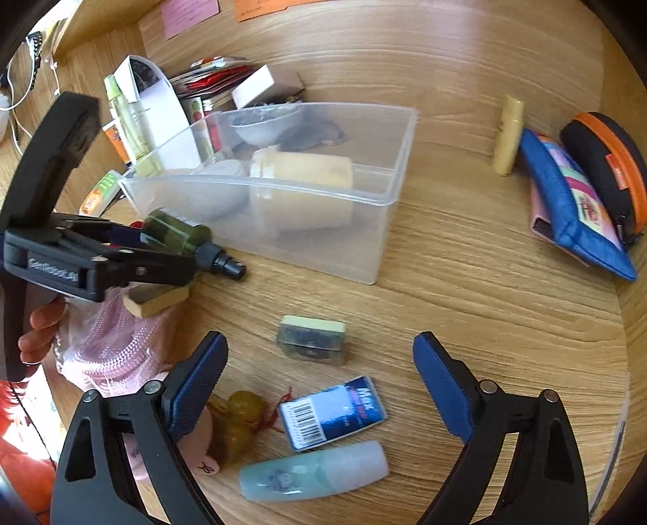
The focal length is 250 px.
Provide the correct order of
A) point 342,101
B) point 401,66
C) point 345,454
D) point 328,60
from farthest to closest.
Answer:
point 342,101, point 328,60, point 401,66, point 345,454

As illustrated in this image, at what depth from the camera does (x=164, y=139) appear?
306 mm

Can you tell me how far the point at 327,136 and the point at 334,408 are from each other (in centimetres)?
25.1

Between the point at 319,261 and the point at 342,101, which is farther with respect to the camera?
the point at 342,101

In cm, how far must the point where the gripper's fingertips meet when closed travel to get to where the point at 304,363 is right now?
2.1

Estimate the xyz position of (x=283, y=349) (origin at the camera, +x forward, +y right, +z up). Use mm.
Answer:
(130, -20, -45)

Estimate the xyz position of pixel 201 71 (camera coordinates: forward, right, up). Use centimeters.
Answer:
(23.7, -16.3, 27.4)

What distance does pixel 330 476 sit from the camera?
0.083 metres

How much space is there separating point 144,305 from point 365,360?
13.3 centimetres

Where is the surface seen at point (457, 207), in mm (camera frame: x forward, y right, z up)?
(202, 127, 56)

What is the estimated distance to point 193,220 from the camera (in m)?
0.187

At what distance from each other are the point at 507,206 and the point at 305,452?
26.9 centimetres

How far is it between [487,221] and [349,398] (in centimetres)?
18.9

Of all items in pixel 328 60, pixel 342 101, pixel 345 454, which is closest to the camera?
pixel 345 454

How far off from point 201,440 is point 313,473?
0.054 m

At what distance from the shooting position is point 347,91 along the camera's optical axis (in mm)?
280

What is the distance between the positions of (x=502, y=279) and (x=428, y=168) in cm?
15.6

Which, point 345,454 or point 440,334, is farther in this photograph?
point 440,334

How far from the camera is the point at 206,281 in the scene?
18.3cm

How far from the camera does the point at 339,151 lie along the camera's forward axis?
25.4cm

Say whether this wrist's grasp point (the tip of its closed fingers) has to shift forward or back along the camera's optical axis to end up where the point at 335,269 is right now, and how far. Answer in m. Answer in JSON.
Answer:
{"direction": "forward", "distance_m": 0.034}

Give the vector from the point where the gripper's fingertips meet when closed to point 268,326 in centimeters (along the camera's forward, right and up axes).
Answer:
(2.4, -3.3, 0.0)

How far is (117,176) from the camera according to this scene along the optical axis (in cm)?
32.0

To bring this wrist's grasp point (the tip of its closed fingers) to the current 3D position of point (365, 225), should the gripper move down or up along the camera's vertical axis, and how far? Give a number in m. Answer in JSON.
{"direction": "up", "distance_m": 0.057}

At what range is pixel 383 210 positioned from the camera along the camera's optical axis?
107 millimetres

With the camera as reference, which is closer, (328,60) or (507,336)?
(507,336)
